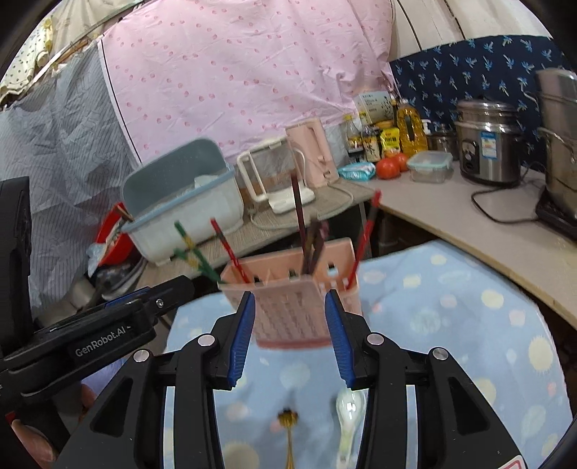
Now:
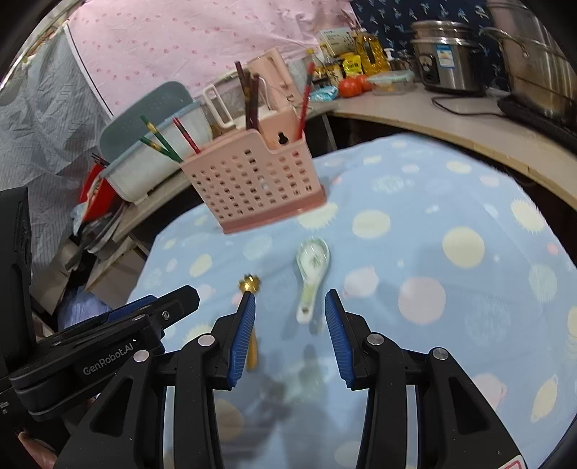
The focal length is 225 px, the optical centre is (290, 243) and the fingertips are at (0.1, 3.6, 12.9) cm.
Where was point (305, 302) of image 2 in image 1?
[343, 452]
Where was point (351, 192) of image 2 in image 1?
[390, 326]
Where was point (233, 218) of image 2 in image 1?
[271, 339]
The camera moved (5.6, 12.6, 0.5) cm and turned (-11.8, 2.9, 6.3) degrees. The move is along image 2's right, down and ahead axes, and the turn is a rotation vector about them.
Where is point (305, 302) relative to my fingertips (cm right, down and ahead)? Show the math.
Same point in image 1: (343, 452)
Lens distortion: too large to triangulate
Depth ≈ 19.4 cm
Right of the camera ≈ 1.4 cm
Down from the camera ≈ 5.3 cm
Offset = (right, down, depth) - fingertips = (1.4, 5.3, 19.4) - (0.1, 3.6, 12.9) = (1.3, 1.7, 6.5) cm
Between the fingers? no
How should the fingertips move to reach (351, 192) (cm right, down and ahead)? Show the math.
Same point in image 1: (390, 326)
Lens distortion: too large to triangulate
Depth ≈ 32.8 cm
Right of the camera ≈ 9.3 cm
Down from the camera ≈ -7.7 cm
Offset = (right, down, depth) - fingertips = (9.3, -7.7, 32.8) - (0.1, 3.6, 12.9) = (9.2, -11.3, 19.9) cm
Between the fingers? no
